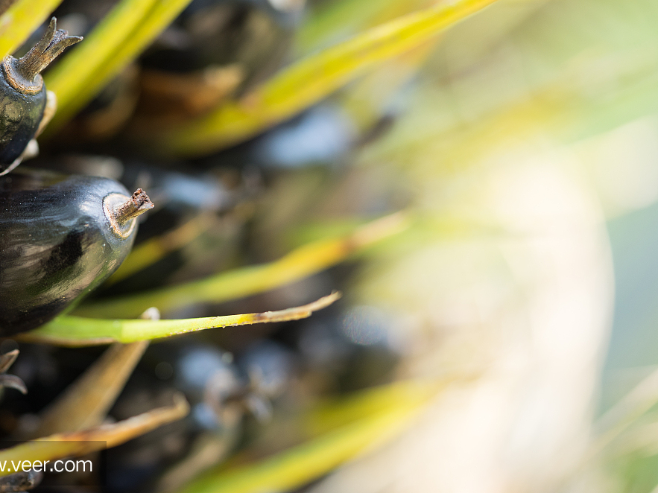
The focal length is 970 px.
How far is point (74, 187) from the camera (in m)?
0.166
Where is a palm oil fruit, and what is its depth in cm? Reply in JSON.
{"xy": [35, 243], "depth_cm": 16.1}
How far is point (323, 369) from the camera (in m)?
0.284
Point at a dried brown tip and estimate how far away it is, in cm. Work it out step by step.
Location: (45, 51)
Edges: (20, 74), (66, 31)
Size in pixels = √((66 − 20)² + (74 − 31)²) = 63 px
Physical size ≈ 1.0 cm
Distance from the camera = focal length × physical size / size in pixels = 970 × 1.0 / 63 = 15.4 cm
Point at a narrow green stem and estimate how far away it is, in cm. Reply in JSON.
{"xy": [350, 61], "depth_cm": 19.9}
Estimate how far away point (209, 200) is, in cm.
23.3
